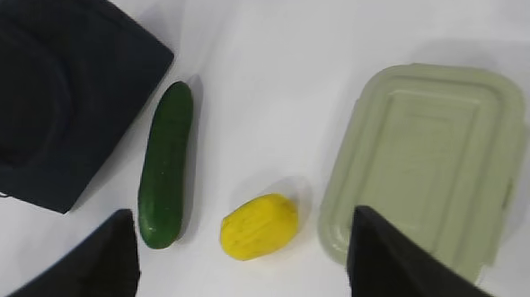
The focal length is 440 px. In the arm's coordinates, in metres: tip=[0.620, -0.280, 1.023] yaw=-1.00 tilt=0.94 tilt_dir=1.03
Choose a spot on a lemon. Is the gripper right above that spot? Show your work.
Lemon: at (259, 226)
Going straight down, the gripper lands at: (409, 287)
Error right in the image: about -0.098 m
Error up in the image: about 0.047 m
Image right, in the arm's axes = (cos(yaw), sin(yaw)) = (cos(-1.00), sin(-1.00)) = (0.540, -0.841)
Image up, in the arm's axes = (-sin(yaw), cos(yaw)) = (0.841, 0.540)
Move = error right * image right + error up * image up = -0.098 * (0.540, -0.841) + 0.047 * (0.841, 0.540) = (-0.013, 0.108) m
New position = tip + move = (0.620, -0.280) + (-0.013, 0.108) = (0.607, -0.172) m
Length of the move = sqrt((-0.013)^2 + 0.108^2) = 0.109 m
Lined up (within 0.02 m)? 0.109 >= 0.02, so no
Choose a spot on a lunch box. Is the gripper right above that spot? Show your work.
Lunch box: at (426, 161)
Going straight down, the gripper lands at: (409, 287)
Error right in the image: about 0.032 m
Error up in the image: about 0.066 m
Image right, in the arm's axes = (cos(yaw), sin(yaw)) = (cos(-1.00), sin(-1.00)) = (0.540, -0.841)
Image up, in the arm's axes = (-sin(yaw), cos(yaw)) = (0.841, 0.540)
Move = error right * image right + error up * image up = 0.032 * (0.540, -0.841) + 0.066 * (0.841, 0.540) = (0.073, 0.009) m
New position = tip + move = (0.620, -0.280) + (0.073, 0.009) = (0.693, -0.271) m
Length of the move = sqrt(0.073^2 + 0.009^2) = 0.074 m
Lined up (within 0.02 m)? 0.074 >= 0.02, so no
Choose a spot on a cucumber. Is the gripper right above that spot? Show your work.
Cucumber: at (166, 166)
Going straight down, the gripper lands at: (409, 287)
Error right in the image: about -0.207 m
Error up in the image: about 0.121 m
Image right, in the arm's axes = (cos(yaw), sin(yaw)) = (cos(-1.00), sin(-1.00)) = (0.540, -0.841)
Image up, in the arm's axes = (-sin(yaw), cos(yaw)) = (0.841, 0.540)
Move = error right * image right + error up * image up = -0.207 * (0.540, -0.841) + 0.121 * (0.841, 0.540) = (-0.010, 0.239) m
New position = tip + move = (0.620, -0.280) + (-0.010, 0.239) = (0.610, -0.041) m
Length of the move = sqrt((-0.010)^2 + 0.239^2) = 0.239 m
Lined up (within 0.02 m)? 0.239 >= 0.02, so no
